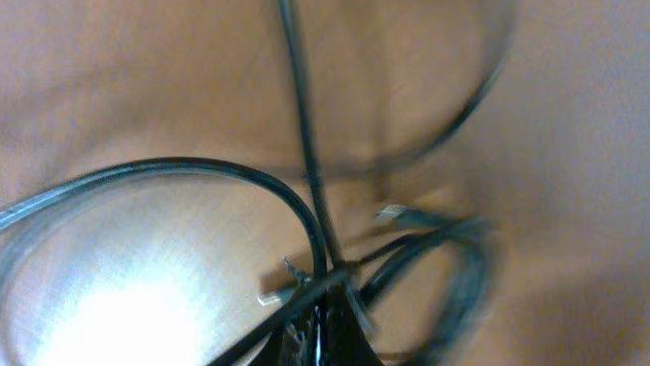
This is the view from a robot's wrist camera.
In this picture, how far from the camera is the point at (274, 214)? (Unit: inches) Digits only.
5.1
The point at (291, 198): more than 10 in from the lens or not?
No
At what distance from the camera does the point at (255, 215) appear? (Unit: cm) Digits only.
12.6
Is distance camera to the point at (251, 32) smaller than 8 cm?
No
